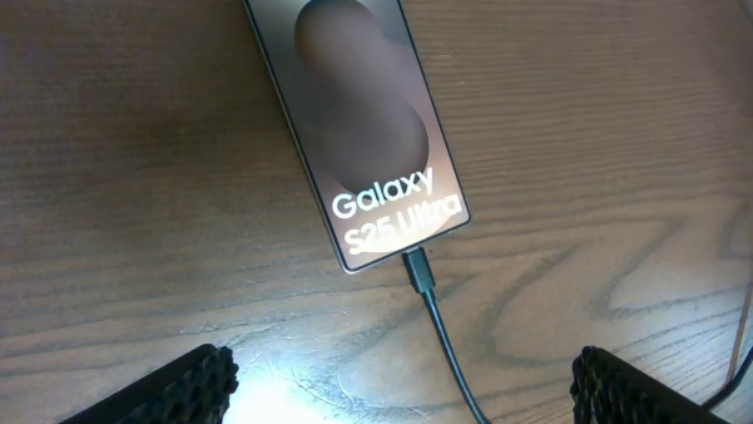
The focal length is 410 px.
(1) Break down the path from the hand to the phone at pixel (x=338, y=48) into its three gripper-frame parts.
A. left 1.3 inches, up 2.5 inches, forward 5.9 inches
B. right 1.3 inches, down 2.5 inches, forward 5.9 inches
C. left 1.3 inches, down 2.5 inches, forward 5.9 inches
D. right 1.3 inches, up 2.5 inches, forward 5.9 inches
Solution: A
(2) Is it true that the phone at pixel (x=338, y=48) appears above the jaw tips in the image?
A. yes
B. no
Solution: A
